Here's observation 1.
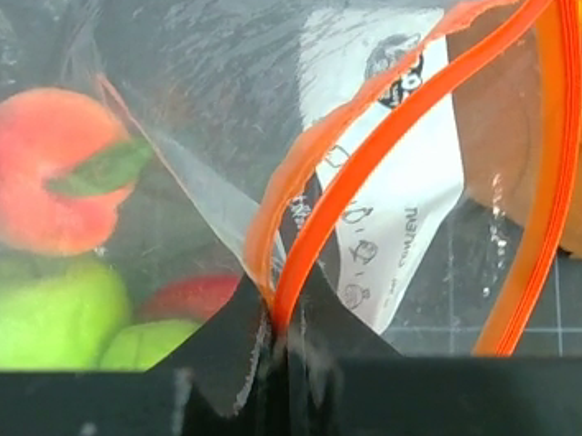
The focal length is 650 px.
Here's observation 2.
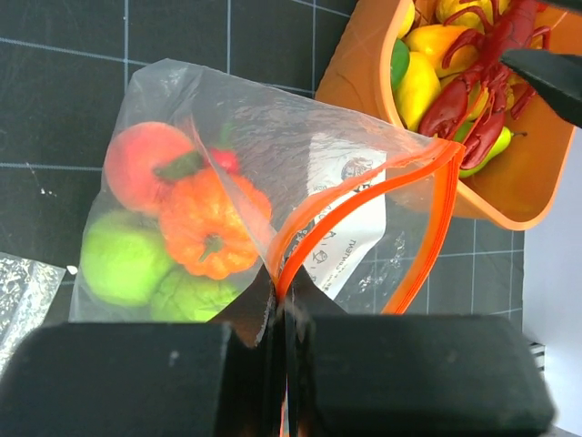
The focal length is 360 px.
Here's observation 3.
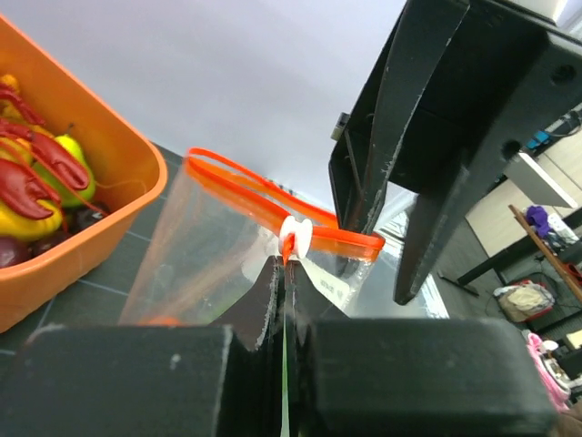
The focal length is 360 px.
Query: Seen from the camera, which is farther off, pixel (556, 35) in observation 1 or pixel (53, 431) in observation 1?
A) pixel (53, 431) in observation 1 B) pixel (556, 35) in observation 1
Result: B) pixel (556, 35) in observation 1
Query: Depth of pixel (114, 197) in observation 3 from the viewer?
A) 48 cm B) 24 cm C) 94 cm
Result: A) 48 cm
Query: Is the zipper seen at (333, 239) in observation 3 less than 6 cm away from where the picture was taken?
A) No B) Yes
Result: A) No
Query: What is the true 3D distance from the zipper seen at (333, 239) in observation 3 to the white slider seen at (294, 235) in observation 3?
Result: 2 cm.
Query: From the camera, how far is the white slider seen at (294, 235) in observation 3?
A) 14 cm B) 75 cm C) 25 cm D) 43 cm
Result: A) 14 cm
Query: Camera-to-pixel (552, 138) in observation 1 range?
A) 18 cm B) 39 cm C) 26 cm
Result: A) 18 cm
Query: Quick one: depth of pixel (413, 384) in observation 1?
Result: 3 cm.
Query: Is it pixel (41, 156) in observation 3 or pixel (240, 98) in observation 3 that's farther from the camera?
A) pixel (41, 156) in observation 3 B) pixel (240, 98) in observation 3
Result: B) pixel (240, 98) in observation 3
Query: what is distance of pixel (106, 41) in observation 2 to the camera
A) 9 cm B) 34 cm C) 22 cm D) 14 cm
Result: B) 34 cm
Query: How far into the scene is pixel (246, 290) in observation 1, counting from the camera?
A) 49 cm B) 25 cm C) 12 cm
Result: C) 12 cm
